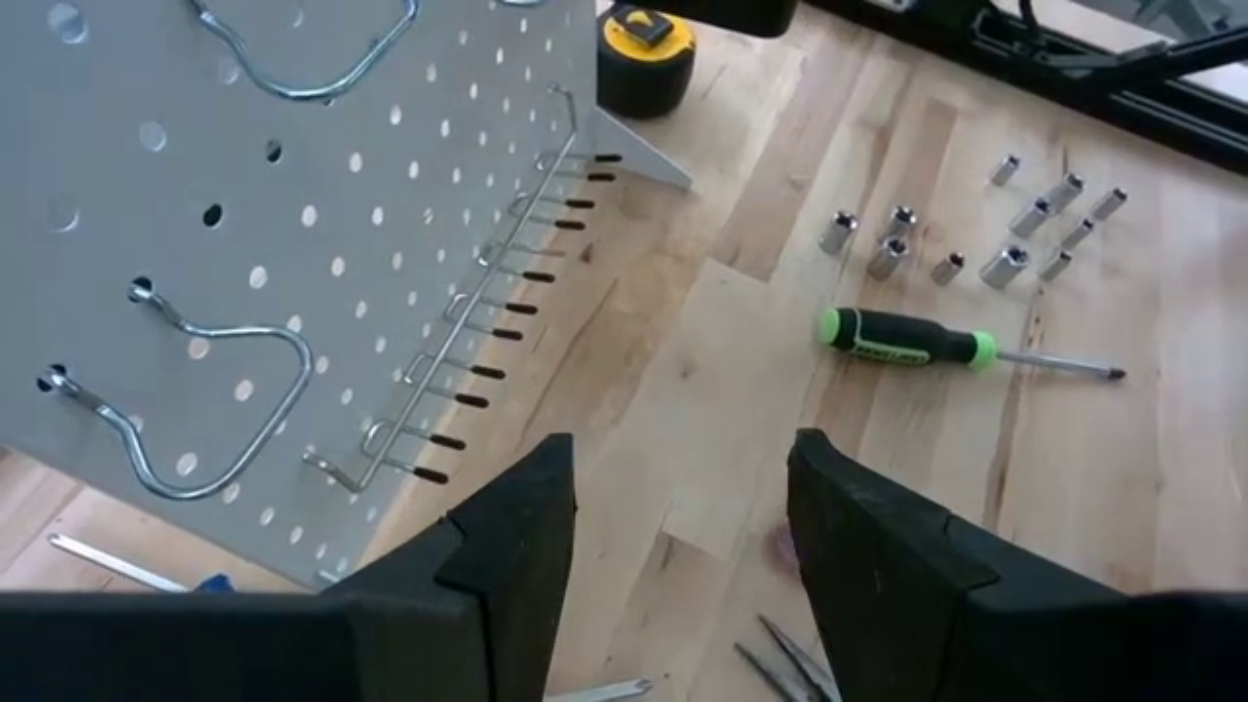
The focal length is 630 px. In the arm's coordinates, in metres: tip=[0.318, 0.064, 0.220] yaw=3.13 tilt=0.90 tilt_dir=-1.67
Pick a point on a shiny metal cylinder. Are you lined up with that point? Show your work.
Shiny metal cylinder: pixel (1007, 264)
Where the gripper would land if lowered vertically: (598, 643)
Gap right in the image ≈ 0.271 m
Gap up in the image ≈ 0.238 m
Image right, in the arm's axes = (cos(yaw), sin(yaw)) = (cos(3.13), sin(3.13)) = (-1.000, 0.012)
Image up, in the arm's axes = (-sin(yaw), cos(yaw)) = (-0.012, -1.000)
Move = gap right × image right + gap up × image up = 0.271 × (-1.000, 0.012) + 0.238 × (-0.012, -1.000) = (-0.274, -0.235) m
Target = tip + move = (0.318, 0.064) + (-0.274, -0.235) = (0.044, -0.171) m
Length of the move = √((-0.274)² + (-0.235)²) = 0.361 m
Lined up (within 0.02 m)? 0.361 ≥ 0.02, so no
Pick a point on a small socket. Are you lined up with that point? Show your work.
Small socket: pixel (950, 264)
Where the gripper would land if lowered vertically: (598, 643)
Gap right in the image ≈ 0.232 m
Gap up in the image ≈ 0.238 m
Image right, in the arm's axes = (cos(yaw), sin(yaw)) = (cos(3.13), sin(3.13)) = (-1.000, 0.012)
Image up, in the arm's axes = (-sin(yaw), cos(yaw)) = (-0.012, -1.000)
Move = gap right × image right + gap up × image up = 0.232 × (-1.000, 0.012) + 0.238 × (-0.012, -1.000) = (-0.235, -0.235) m
Target = tip + move = (0.318, 0.064) + (-0.235, -0.235) = (0.083, -0.171) m
Length of the move = √((-0.235)² + (-0.235)²) = 0.332 m
Lined up (within 0.02 m)? 0.332 ≥ 0.02, so no
